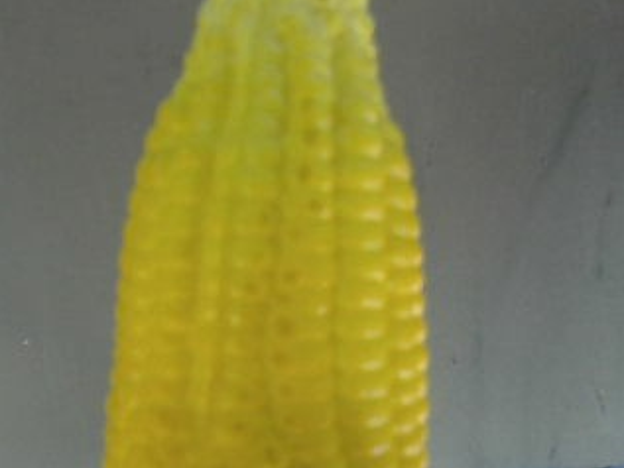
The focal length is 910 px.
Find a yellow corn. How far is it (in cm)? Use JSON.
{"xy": [268, 459], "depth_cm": 11.1}
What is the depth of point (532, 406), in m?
0.237
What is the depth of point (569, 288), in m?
0.225
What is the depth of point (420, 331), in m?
0.116
